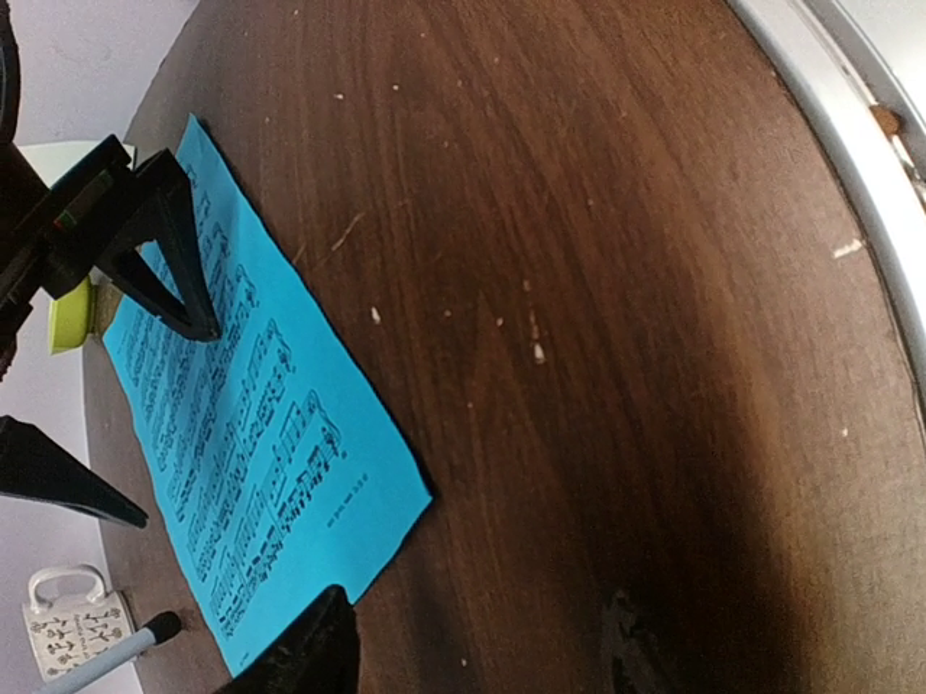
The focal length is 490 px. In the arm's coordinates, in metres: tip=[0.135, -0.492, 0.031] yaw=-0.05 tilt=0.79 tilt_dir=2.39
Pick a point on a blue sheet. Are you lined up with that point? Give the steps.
Blue sheet: pixel (291, 492)
Going straight down, the gripper lands at: (530, 587)
Error right in the picture ~ -0.099 m
Error up in the picture ~ 0.009 m
Picture right, in the arm's axes = (cos(yaw), sin(yaw)) = (cos(-0.05), sin(-0.05)) = (0.999, -0.050)
Picture up, in the arm's axes = (-sin(yaw), cos(yaw)) = (0.050, 0.999)
Move = error right * picture right + error up * picture up = -0.099 * (0.999, -0.050) + 0.009 * (0.050, 0.999) = (-0.098, 0.014) m
New position = tip + move = (0.135, -0.492) + (-0.098, 0.014) = (0.037, -0.478) m
Length of the move = sqrt((-0.098)**2 + 0.014**2) = 0.099 m
Lined up (within 0.02 m)? 0.099 >= 0.02, so no
